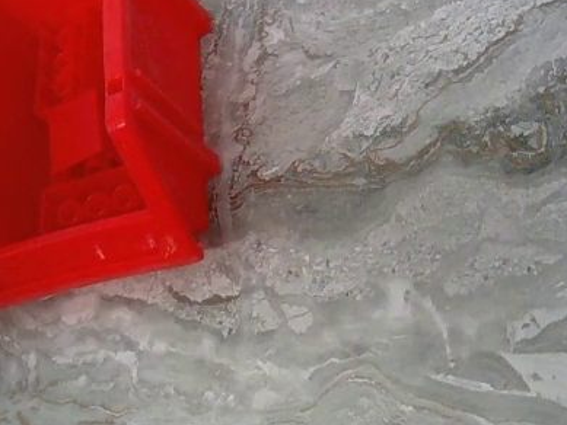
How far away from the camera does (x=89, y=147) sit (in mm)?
291

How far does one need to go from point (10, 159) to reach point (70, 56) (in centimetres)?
6.7

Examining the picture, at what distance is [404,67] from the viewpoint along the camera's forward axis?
275 millimetres

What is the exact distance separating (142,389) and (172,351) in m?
0.023

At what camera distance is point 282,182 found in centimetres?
28.1

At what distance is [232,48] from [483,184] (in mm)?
162

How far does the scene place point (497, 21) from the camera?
262 millimetres

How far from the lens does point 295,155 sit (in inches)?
11.16

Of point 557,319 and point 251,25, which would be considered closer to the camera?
point 557,319

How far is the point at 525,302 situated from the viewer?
0.213 meters

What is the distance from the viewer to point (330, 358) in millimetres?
239

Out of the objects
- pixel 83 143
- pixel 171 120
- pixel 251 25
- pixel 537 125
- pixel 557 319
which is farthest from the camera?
pixel 251 25

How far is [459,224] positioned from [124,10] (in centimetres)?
16.5

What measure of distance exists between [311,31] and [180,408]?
200 millimetres

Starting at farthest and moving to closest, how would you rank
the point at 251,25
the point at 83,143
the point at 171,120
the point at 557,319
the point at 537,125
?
the point at 251,25 → the point at 83,143 → the point at 171,120 → the point at 537,125 → the point at 557,319

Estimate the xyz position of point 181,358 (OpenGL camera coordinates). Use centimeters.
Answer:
(-4.8, -6.9, -27.0)

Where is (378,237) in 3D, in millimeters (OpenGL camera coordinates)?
(42, -11, -250)

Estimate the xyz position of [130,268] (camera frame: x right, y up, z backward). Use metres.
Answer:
(-0.068, -0.026, -0.262)

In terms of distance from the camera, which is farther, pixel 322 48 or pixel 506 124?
pixel 322 48

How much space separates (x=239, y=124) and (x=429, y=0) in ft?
0.370

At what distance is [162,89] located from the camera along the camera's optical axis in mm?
274

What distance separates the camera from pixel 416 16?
0.926 ft

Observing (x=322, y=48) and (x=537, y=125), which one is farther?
(x=322, y=48)
